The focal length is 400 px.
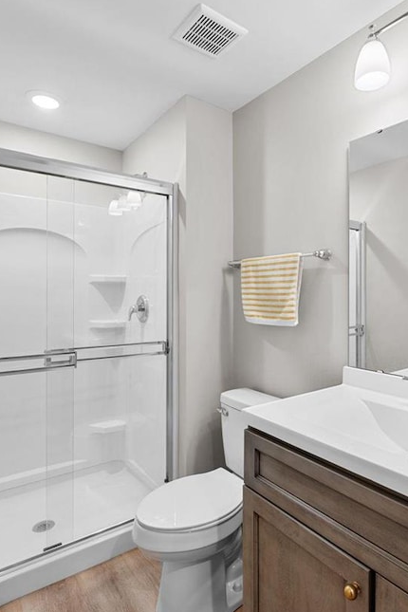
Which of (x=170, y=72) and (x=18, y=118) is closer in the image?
(x=170, y=72)

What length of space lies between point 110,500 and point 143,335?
2.80ft

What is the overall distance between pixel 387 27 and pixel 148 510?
195 centimetres

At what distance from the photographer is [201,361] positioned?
2.14m

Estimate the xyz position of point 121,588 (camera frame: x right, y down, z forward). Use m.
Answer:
(-0.34, 1.18, 1.77)

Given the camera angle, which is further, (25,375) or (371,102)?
(25,375)

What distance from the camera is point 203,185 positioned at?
2.12 metres

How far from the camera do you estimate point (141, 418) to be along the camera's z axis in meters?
2.22

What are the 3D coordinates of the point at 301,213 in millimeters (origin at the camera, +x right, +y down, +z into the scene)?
(455, -431, 1805)

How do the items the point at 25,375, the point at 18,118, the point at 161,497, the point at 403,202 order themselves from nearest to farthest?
the point at 403,202, the point at 161,497, the point at 25,375, the point at 18,118

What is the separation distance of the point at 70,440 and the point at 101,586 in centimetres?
64

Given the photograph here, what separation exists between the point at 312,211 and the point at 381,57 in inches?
25.1

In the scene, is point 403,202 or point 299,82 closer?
point 403,202

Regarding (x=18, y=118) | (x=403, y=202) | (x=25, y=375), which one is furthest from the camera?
(x=18, y=118)

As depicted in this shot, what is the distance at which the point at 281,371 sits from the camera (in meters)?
1.94

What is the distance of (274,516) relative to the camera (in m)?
1.11

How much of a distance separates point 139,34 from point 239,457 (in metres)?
1.87

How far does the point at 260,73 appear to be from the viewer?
5.98 feet

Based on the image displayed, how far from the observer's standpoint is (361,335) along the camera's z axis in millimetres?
1529

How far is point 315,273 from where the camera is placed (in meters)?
1.73

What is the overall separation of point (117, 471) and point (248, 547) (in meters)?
1.15

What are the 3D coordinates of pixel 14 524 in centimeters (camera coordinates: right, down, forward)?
(-88, 101, 200)

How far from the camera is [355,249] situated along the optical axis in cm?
154
